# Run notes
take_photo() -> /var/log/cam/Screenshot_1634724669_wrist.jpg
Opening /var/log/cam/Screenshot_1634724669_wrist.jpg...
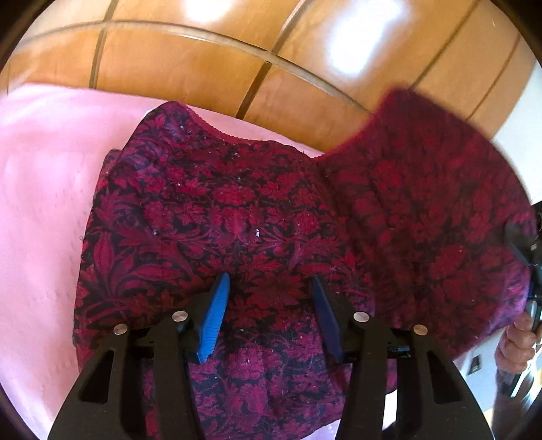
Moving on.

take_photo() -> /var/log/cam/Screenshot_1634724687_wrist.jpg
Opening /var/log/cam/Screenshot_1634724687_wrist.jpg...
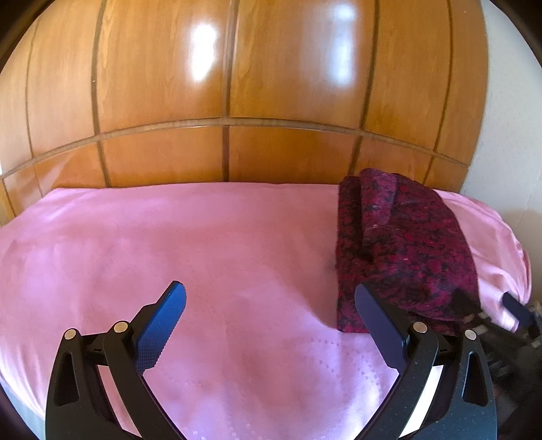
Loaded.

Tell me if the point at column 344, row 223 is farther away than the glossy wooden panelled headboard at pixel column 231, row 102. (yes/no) no
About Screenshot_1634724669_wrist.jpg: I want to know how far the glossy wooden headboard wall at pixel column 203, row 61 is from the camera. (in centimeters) 32.4 cm
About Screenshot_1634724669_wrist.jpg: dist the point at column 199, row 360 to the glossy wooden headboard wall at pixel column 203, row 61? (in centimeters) 49.1 cm
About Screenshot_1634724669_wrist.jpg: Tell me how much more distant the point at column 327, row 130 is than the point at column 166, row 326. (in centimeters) 45.2 cm
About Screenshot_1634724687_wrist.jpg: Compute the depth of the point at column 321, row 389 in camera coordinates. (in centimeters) 15.1 cm
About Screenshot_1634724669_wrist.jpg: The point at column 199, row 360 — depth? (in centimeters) 6.4 cm
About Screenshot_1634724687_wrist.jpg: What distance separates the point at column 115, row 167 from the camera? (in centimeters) 47.9 cm
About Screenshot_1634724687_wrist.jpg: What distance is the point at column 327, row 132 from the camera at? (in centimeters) 52.2 cm
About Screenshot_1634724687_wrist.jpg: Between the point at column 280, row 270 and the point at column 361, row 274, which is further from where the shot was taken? the point at column 280, row 270
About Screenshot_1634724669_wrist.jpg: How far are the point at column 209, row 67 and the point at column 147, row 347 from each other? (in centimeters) 48.5 cm
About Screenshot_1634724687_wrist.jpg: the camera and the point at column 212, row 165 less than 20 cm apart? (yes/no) no
